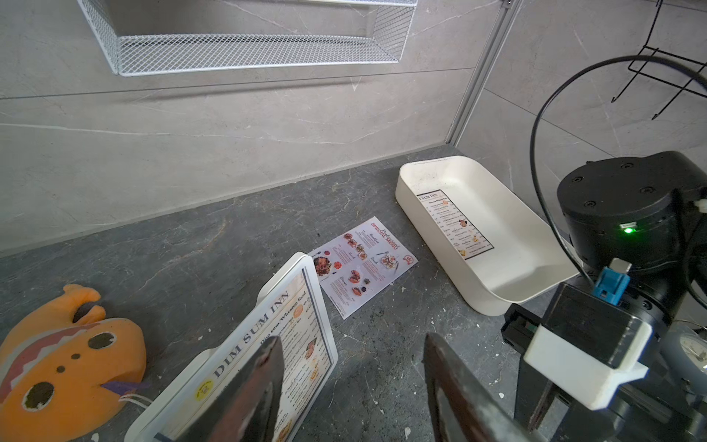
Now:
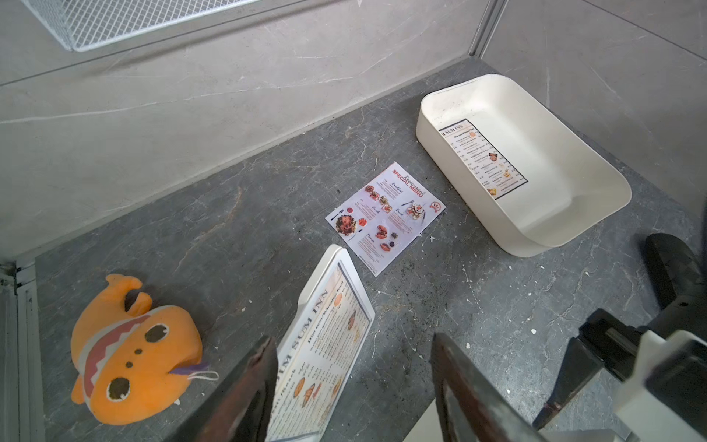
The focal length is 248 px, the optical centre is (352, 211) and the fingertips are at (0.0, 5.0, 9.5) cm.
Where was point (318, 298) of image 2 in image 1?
[278, 297]
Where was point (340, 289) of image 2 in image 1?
[302, 300]
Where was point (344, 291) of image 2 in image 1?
[306, 306]
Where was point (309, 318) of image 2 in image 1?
[266, 314]
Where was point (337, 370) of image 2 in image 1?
[287, 406]
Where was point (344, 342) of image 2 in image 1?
[299, 371]
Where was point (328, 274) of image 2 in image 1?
[291, 276]
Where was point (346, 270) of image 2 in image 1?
[310, 282]
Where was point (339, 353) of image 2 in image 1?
[292, 384]
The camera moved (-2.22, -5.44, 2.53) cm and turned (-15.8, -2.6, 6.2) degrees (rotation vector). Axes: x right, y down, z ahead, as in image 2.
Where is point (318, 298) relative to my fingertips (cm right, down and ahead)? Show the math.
In image 1: (278, 297)
Lens distortion: small
Without the rotation = (278, 297) rotated by (15.8, 2.6, -6.2) degrees = (299, 231)
Shift in y = 231 - 298 = -67 px
Pixels from centre = 231 - 211 = 20 px
Depth = (focal length * move down - pixels from centre * move ahead) / shift = (248 * (-5.44) - 20 * 2.53) / (-67) = (-1349.12 - 50.6) / (-67) = -1399.72 / (-67) = 20.9 cm
Right of the camera: about -2.9 cm
Down from the camera: about 6.9 cm
From the fingertips = (right, down, depth) - fingertips = (-2.9, 6.9, 20.9) - (0.0, 5.0, 9.5) = (-2.9, 1.9, 11.4) cm
Would closing now pinch that exact spot? no
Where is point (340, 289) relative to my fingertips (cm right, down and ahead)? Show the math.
In image 1: (302, 300)
Lens distortion: small
Without the rotation = (302, 300) rotated by (15.8, 2.6, -6.2) degrees = (322, 232)
Shift in y = 232 - 289 = -57 px
Pixels from centre = 232 - 211 = 21 px
Depth = (focal length * move down - pixels from centre * move ahead) / shift = (248 * (-5.44) - 21 * 2.53) / (-57) = (-1349.12 - 53.13) / (-57) = -1402.25 / (-57) = 24.6 cm
Right of the camera: about -1.2 cm
Down from the camera: about 7.3 cm
From the fingertips = (right, down, depth) - fingertips = (-1.2, 7.3, 24.6) - (0.0, 5.0, 9.5) = (-1.2, 2.3, 15.1) cm
Would closing now pinch that exact spot? no
